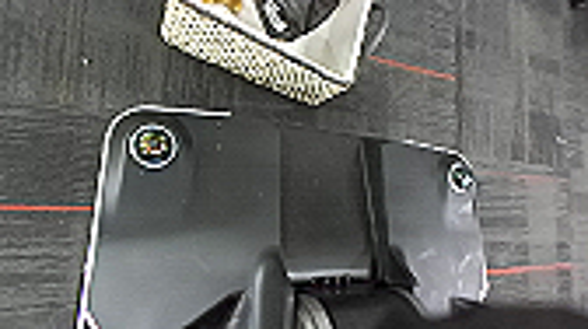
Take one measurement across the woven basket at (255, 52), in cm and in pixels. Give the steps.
Physical size ≈ 37.7 cm
Edge pixels: (183, 52), (358, 52)
Size in the image = 358 - 183 = 175 px
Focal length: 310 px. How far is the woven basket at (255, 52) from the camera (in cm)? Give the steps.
Depth = focal length · physical size / size in the image = 310 · 37.7 / 175 = 66.8 cm
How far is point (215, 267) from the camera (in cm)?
40.5
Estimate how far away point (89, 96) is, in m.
0.61
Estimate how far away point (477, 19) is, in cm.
110.0
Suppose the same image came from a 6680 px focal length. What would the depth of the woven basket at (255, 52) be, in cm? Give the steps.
Depth = focal length · physical size / size in the image = 6680 · 37.7 / 175 = 1439.1 cm
